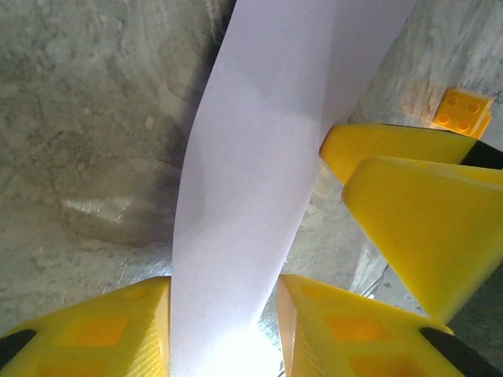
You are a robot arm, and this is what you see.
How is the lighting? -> The lighting is uneven, with a bright glare near the bottom and darker areas elsewhere.
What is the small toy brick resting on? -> The grey mottled surface
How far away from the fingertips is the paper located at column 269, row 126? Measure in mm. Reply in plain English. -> The gap between the jaw tips and the paper located at column 269, row 126 is about 51 millimetres.
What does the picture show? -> A gripper's yellow fingers are around a pale strip that looks like paper, above a grey mottled surface with a small orange toy brick and other yellow pieces to the right.
